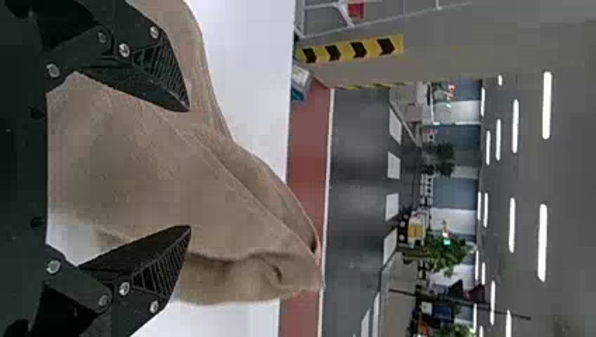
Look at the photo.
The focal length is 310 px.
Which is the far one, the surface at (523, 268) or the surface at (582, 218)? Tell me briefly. The surface at (523, 268) is the farther one.
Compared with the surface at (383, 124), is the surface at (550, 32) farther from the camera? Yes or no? No
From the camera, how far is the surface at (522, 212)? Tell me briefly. The depth is 6.45 meters.
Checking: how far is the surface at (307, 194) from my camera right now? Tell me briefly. It's roughly 2.95 meters from the lens.
